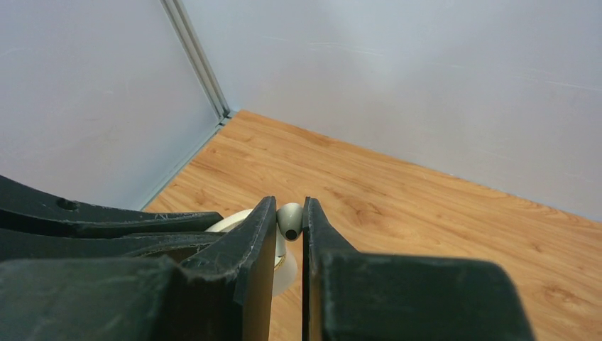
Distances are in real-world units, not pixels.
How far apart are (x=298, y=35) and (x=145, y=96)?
0.374m

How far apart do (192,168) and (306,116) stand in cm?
30.1

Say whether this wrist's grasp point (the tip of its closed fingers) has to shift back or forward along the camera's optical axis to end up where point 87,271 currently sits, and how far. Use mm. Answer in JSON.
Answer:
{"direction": "back", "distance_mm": 116}

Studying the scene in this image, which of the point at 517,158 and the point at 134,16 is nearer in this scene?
the point at 517,158

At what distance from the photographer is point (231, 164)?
0.718m

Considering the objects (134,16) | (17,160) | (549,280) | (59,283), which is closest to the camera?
(59,283)

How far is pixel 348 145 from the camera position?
692 mm

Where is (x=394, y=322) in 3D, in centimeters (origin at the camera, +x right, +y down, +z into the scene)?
(0.9, 1.5, 2.9)

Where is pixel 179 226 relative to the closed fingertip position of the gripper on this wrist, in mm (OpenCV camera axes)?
(-57, 13, 13)

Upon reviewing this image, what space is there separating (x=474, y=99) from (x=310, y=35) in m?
0.287

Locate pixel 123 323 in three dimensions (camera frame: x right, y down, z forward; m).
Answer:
(-0.017, 0.015, 0.030)

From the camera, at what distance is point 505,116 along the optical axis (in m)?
0.451

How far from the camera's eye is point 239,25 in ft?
2.006

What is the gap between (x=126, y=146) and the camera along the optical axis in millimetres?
681

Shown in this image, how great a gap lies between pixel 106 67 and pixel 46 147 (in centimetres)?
18.4

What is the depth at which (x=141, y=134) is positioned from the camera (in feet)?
2.303

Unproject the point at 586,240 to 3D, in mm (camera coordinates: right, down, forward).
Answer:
(458, 114, 480)

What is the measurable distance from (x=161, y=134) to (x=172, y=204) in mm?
190

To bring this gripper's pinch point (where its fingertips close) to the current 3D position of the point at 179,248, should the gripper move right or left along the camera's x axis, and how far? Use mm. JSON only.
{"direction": "left", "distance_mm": 53}

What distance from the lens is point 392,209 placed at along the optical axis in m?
0.574

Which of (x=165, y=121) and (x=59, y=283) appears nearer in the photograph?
(x=59, y=283)

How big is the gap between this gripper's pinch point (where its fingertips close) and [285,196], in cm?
48.7

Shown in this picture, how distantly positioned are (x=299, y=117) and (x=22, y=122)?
0.518m

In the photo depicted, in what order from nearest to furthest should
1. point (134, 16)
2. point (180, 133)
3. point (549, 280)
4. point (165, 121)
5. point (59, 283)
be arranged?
point (59, 283) → point (549, 280) → point (134, 16) → point (165, 121) → point (180, 133)

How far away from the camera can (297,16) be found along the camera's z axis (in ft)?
1.709

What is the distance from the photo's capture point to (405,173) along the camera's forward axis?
61.8 cm

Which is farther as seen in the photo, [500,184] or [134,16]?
[134,16]
